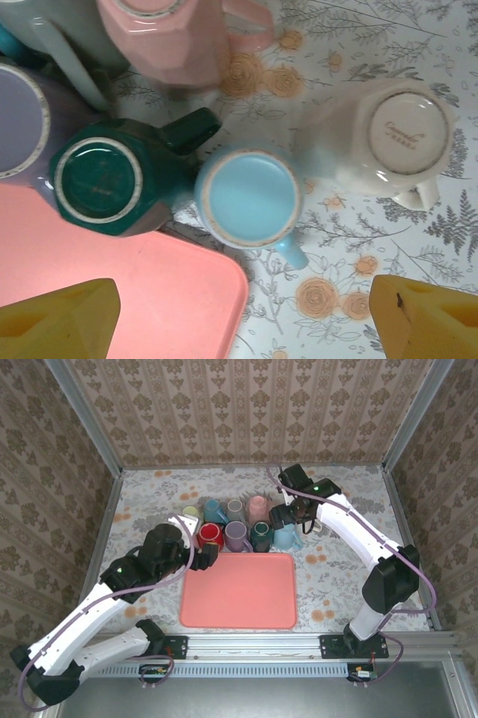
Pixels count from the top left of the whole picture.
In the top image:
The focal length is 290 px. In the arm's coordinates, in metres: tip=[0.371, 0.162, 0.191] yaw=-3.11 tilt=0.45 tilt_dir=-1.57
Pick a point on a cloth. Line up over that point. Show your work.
Cloth: pixel (389, 224)
Where the gripper would land: (241, 242)
Error right in the picture ≈ 0.139 m
Error up in the picture ≈ -0.008 m, after correcting for the viewing angle (in raw pixels, the point is above the landing spot)
Picture right, in the arm's axes = (cos(yaw), sin(yaw)) = (cos(-3.11), sin(-3.11)) = (-1.000, -0.032)
Picture up, in the arm's axes = (-sin(yaw), cos(yaw)) = (0.032, -1.000)
Move = error right × picture right + error up × picture up = 0.139 × (-1.000, -0.032) + (-0.008) × (0.032, -1.000) = (-0.139, 0.004) m
Target = tip + move = (0.371, 0.162) + (-0.139, 0.004) = (0.232, 0.166) m
Distance to move = √((-0.139)² + 0.004²) = 0.139 m
Lined up before the move (within 0.02 m)? 0.139 ≥ 0.02, so no
